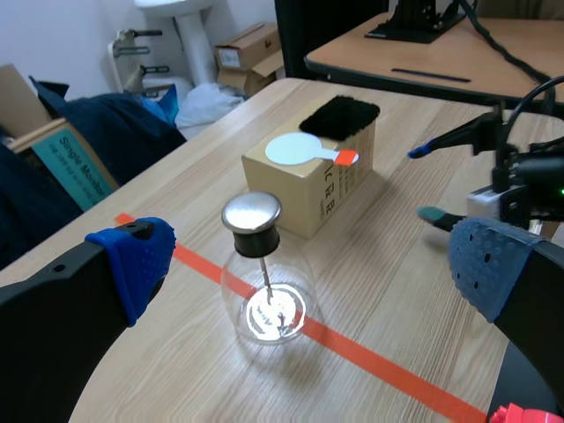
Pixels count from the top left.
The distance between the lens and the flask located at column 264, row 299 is 0.32 m.
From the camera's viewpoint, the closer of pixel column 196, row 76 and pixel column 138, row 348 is pixel column 138, row 348.
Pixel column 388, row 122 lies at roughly 0.63 m from the camera.
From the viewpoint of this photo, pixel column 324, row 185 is 0.42 m away.
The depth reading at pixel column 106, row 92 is 1.89 m.
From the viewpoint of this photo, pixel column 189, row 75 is 2.57 m away.
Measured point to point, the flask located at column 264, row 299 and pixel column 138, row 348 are 0.16 m apart.
